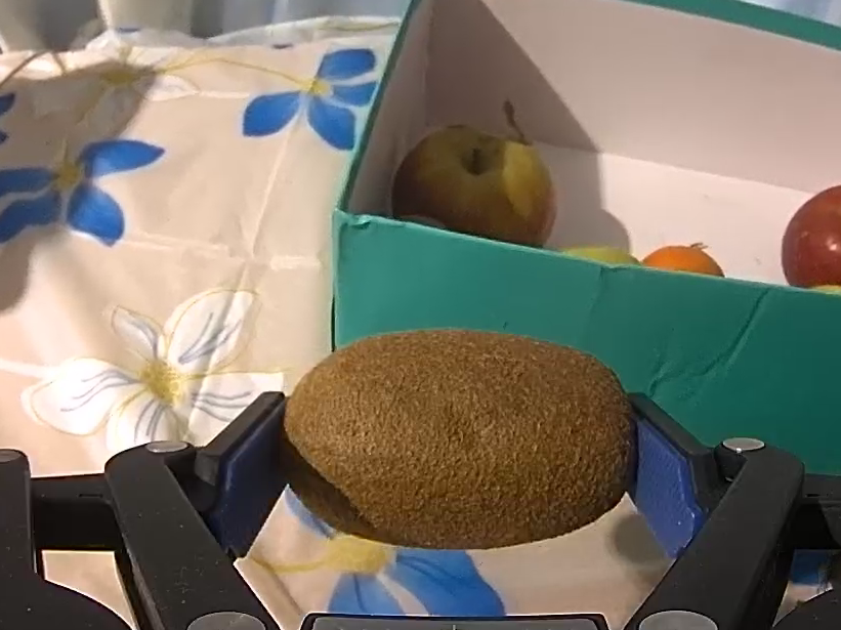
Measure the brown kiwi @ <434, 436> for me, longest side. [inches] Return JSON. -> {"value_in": 2.3}
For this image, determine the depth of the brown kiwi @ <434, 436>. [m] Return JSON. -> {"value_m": 0.116}
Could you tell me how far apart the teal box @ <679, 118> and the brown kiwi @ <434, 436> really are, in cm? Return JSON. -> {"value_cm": 32.4}
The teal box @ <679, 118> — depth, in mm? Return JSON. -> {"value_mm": 401}
